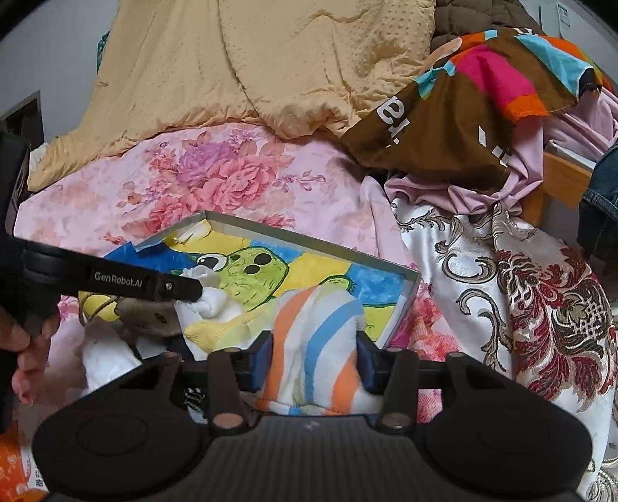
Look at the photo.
please estimate depth for point (449, 244)
a) 31.0 cm b) 54.0 cm
a
Is point (89, 363) nearer to the camera than point (174, 243), or the other way round?
a) point (174, 243) b) point (89, 363)
b
I'm trying to figure out if point (453, 223) or point (438, 431) is closer to the camera. Which?
a) point (453, 223) b) point (438, 431)
b
What is the direct line distance between point (449, 244) and point (174, 243)?
a) 59.1 cm b) 25.1 cm c) 38.5 cm
c
Could you figure out which of point (136, 179) and point (116, 228) is farther away?
a) point (136, 179) b) point (116, 228)
a
I'd like to know the distance between point (89, 363) and point (453, 223).
a) 163.4 cm b) 327.8 cm c) 40.6 cm d) 81.5 cm
c
